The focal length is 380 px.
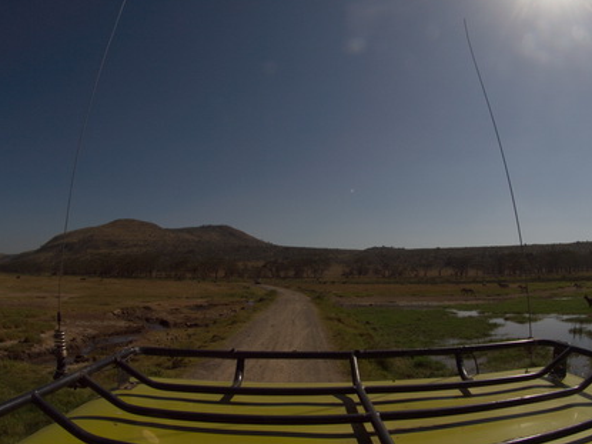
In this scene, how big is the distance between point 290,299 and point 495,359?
31.3 metres

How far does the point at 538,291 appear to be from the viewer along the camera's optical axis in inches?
2458

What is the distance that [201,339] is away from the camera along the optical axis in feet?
65.5

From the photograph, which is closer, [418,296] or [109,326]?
[109,326]

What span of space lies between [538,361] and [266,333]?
1311 cm

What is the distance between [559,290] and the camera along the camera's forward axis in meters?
64.6

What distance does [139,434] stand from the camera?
6.90 feet

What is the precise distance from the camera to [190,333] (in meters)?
24.0

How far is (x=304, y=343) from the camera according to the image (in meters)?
17.6

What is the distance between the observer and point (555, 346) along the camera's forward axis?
302 centimetres

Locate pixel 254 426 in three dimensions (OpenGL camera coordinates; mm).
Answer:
(-253, -1266, -2234)

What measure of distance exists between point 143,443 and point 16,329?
29.2 m

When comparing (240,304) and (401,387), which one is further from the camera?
(240,304)

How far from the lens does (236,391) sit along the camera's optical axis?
267 cm

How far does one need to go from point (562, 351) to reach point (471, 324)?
28.5 m

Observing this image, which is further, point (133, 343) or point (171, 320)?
point (171, 320)

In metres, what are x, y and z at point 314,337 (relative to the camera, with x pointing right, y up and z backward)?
(0.98, -6.13, -19.19)

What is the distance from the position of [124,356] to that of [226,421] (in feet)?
4.53

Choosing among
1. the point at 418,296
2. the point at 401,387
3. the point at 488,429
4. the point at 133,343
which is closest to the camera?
the point at 488,429

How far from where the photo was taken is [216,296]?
54974 mm

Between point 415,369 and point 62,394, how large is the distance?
1187 cm

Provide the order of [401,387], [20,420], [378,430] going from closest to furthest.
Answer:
[378,430] < [401,387] < [20,420]

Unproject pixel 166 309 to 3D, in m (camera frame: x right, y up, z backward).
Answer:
(-13.15, -9.05, -37.86)
